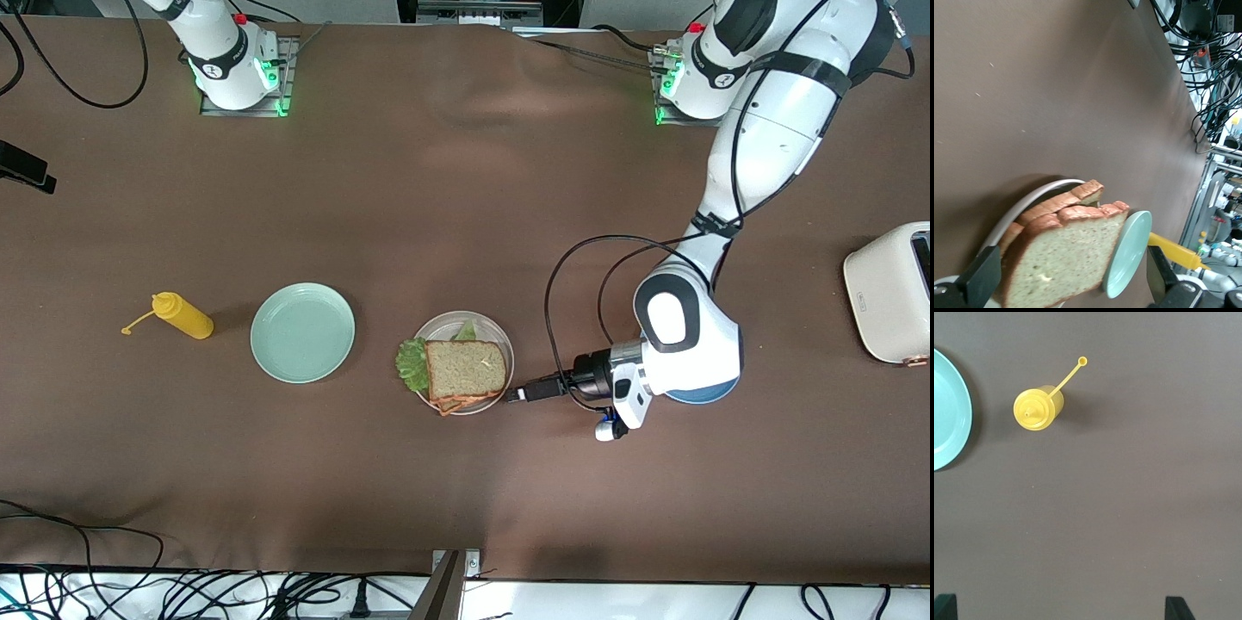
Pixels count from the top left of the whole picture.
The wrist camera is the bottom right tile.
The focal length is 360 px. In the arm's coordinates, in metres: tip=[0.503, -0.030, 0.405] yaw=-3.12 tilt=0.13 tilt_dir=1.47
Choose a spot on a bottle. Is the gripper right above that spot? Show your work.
Bottle: pixel (1038, 410)
Spot straight below the gripper: (1082, 449)
Offset right in the image: about -0.045 m
Offset up in the image: about 0.072 m
Image right, in the arm's axes = (cos(yaw), sin(yaw)) = (cos(-3.12), sin(-3.12)) = (-1.000, -0.022)
Image up, in the arm's axes = (-sin(yaw), cos(yaw)) = (0.022, -1.000)
Move = offset right * image right + offset up * image up = -0.045 * (-1.000, -0.022) + 0.072 * (0.022, -1.000) = (0.047, -0.071) m
New position = tip + move = (0.503, -0.030) + (0.047, -0.071) = (0.550, -0.101) m
Distance to move = sqrt(0.047^2 + (-0.071)^2) = 0.085 m
Lined up (within 0.02 m)? 0.085 >= 0.02, so no
